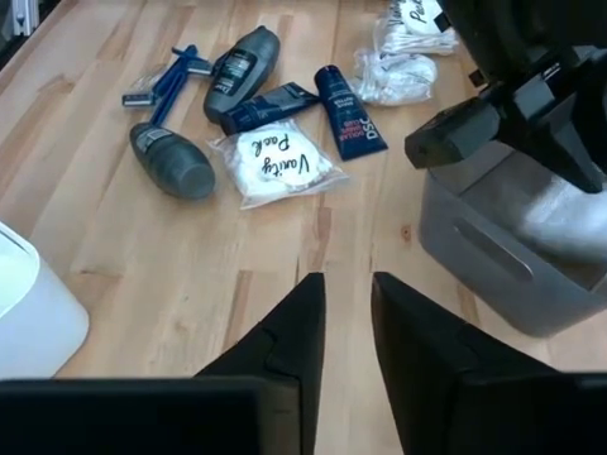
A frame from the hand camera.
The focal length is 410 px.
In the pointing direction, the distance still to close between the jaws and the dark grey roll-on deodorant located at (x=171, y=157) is 22.9 centimeters.
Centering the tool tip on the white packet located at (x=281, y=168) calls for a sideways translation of 4.0 centimeters left.
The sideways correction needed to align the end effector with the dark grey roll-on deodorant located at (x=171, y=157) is 12.6 centimeters left.
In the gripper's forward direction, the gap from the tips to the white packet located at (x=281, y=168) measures 23.9 centimeters.
